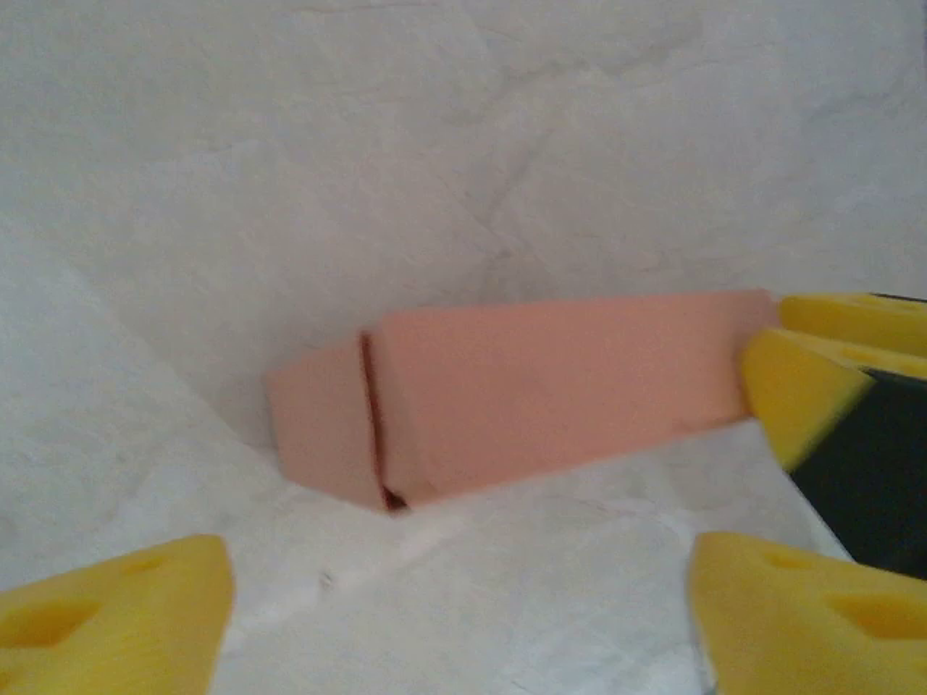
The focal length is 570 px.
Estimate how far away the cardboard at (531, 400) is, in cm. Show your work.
Physical span ≈ 4.0 cm
Endpoints: (509, 306), (549, 471)
Span in pixels = sqrt((549 - 509)^2 + (471 - 306)^2) = 170 px
Depth = focal length * physical span / span in pixels = 570 * 4.0 / 170 = 13.4 cm
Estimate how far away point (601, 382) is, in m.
0.149
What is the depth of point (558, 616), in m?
0.282
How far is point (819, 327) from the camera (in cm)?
20.2
